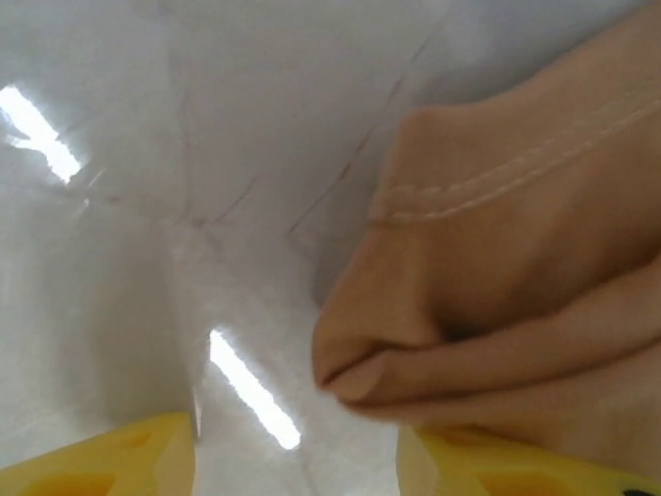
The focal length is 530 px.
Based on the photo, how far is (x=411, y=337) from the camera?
3.13 inches

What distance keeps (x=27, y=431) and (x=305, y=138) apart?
7.2 cm

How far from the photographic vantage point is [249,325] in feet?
0.279

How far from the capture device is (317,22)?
0.217ft

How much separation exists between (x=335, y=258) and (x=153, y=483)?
4.0 cm

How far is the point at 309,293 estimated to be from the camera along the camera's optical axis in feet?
0.274

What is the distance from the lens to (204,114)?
69 mm

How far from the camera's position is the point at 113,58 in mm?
65

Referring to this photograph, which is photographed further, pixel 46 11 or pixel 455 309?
pixel 455 309

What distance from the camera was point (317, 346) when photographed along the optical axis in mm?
78

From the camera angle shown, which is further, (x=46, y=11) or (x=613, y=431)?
(x=613, y=431)

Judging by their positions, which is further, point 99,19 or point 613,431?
point 613,431

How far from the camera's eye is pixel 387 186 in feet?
0.247

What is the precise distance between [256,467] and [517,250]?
0.062m

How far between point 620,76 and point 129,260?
7.3 centimetres

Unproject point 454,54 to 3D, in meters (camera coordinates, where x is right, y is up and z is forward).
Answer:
(0.016, 0.026, 0.070)

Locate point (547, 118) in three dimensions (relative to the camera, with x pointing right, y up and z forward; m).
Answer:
(0.029, 0.018, 0.073)

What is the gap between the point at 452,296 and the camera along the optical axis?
81 millimetres

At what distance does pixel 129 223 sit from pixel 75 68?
0.073 feet

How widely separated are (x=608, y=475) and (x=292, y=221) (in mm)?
54

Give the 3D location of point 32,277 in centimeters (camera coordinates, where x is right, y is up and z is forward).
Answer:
(-4.5, -0.5, 7.7)
